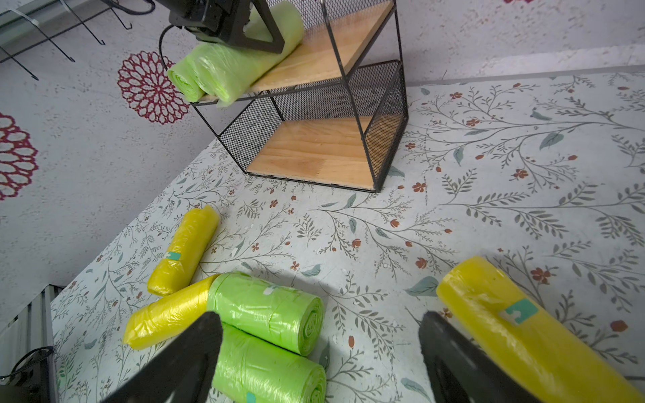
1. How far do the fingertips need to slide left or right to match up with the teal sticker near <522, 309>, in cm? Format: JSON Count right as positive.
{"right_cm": 14.1}
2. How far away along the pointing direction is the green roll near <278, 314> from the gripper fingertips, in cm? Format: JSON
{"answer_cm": 8.6}
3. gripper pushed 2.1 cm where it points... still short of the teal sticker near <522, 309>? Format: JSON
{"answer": true}
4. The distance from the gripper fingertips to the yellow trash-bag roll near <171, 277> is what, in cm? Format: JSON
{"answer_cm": 32.0}
